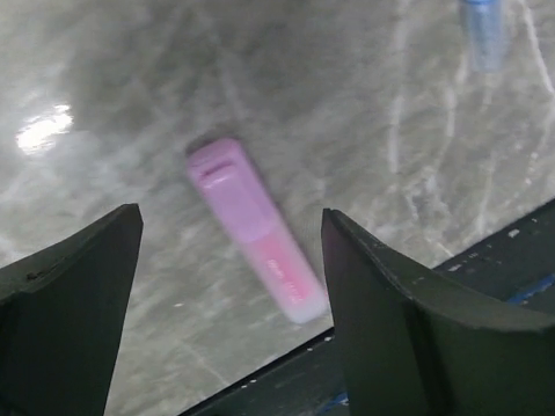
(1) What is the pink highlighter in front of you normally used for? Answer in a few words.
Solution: Marking important text
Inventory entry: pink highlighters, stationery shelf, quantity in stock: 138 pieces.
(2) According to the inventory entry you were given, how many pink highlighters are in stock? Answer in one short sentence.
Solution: The inventory entry lists 138 pieces in stock.
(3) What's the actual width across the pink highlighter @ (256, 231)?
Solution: 0.9 in
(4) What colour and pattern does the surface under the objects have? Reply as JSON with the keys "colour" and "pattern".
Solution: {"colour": "grey", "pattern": "marbled with pale veins"}
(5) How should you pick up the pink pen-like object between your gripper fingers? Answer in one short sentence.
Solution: Line your fingers up with its long sides and close them gently around its middle.
